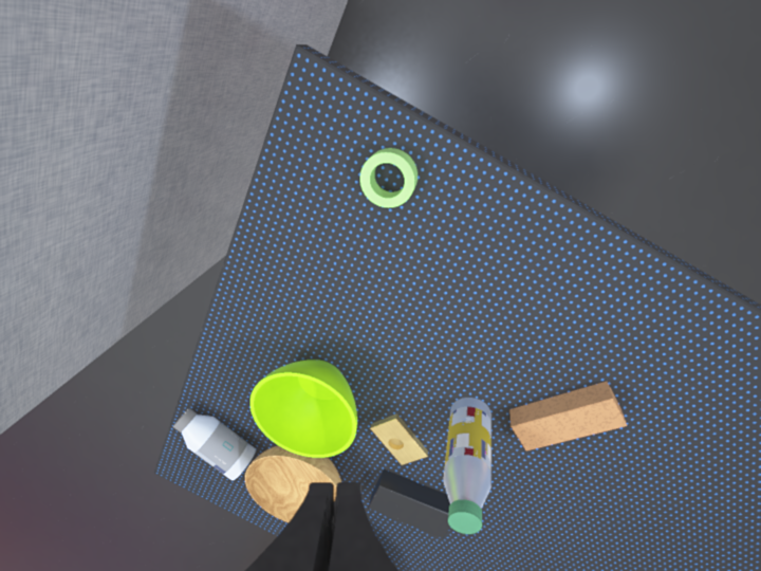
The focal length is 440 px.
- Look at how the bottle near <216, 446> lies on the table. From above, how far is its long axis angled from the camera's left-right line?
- approximately 42°
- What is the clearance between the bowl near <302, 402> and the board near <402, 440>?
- approximately 4.3 cm
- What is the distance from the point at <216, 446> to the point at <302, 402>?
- approximately 14.3 cm
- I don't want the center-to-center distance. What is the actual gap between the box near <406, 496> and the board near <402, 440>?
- approximately 3.0 cm
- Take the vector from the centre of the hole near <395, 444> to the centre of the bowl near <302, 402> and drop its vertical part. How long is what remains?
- approximately 12.5 cm
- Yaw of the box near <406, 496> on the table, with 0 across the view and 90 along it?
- approximately 18°
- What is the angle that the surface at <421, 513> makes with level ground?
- approximately 0°
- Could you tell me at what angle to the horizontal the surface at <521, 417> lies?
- approximately 90°
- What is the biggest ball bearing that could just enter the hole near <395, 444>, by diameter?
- approximately 2.0 cm
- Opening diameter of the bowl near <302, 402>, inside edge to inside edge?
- approximately 11.6 cm
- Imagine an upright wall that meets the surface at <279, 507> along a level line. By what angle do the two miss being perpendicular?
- approximately 72°
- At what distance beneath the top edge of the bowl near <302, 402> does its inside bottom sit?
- approximately 6.1 cm
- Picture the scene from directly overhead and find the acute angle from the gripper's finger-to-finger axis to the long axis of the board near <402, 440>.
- approximately 54°
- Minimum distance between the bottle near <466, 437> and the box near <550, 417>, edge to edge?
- approximately 2.2 cm
